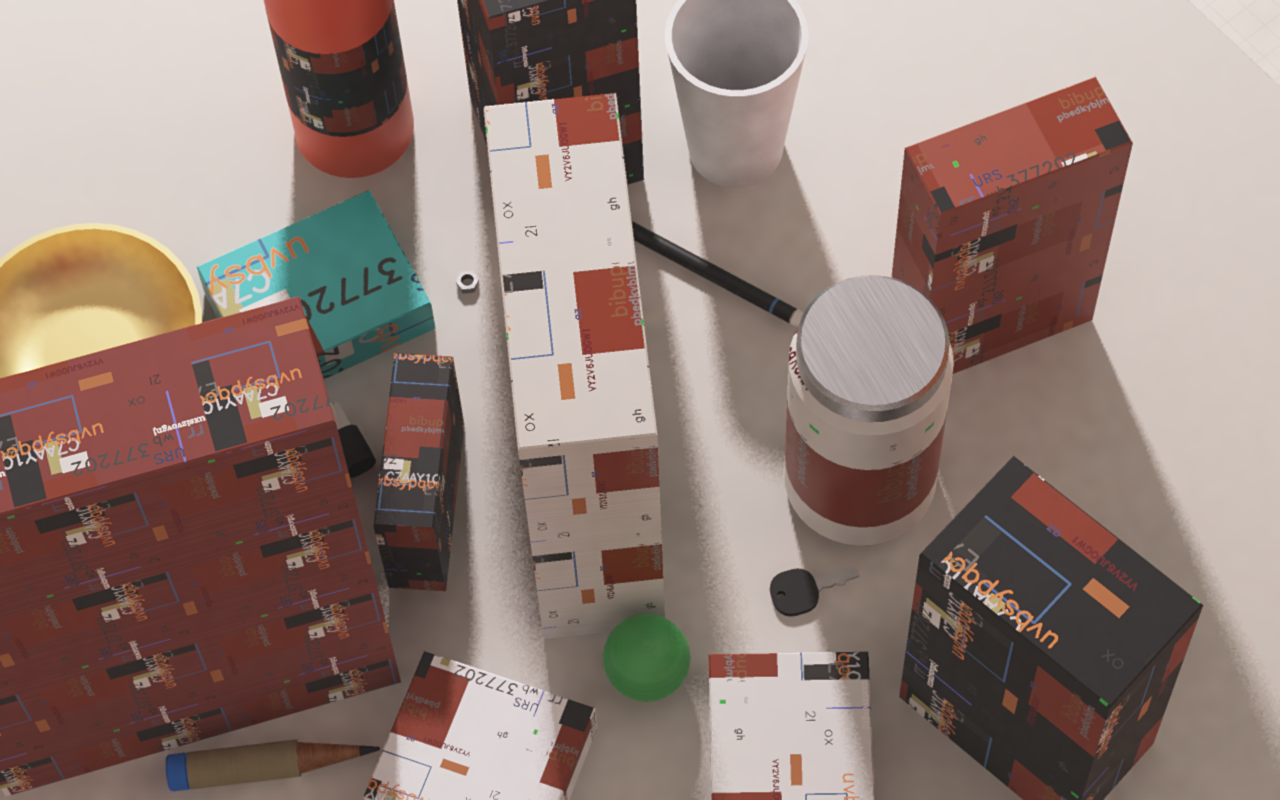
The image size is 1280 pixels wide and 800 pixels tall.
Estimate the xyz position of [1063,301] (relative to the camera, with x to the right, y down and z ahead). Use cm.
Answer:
(20.0, -4.6, 149.9)

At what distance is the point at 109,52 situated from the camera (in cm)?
161.3

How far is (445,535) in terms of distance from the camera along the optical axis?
1.462 metres

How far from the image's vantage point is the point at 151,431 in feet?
3.966

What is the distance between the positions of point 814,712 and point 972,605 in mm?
145

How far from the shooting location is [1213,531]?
148.3 cm

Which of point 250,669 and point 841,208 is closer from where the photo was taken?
point 250,669

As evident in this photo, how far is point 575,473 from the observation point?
130.7 centimetres

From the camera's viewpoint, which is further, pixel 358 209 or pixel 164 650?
pixel 358 209

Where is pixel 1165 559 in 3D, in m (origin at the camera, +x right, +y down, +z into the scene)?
(0.244, 0.074, 1.477)

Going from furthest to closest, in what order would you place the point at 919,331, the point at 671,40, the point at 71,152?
the point at 71,152
the point at 671,40
the point at 919,331

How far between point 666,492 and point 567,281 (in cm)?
21.1

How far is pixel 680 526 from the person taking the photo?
58.68 inches

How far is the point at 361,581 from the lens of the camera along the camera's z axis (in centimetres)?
134.6

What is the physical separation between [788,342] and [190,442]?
408mm

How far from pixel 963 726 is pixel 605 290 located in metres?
0.268

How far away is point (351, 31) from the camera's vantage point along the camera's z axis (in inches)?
57.56
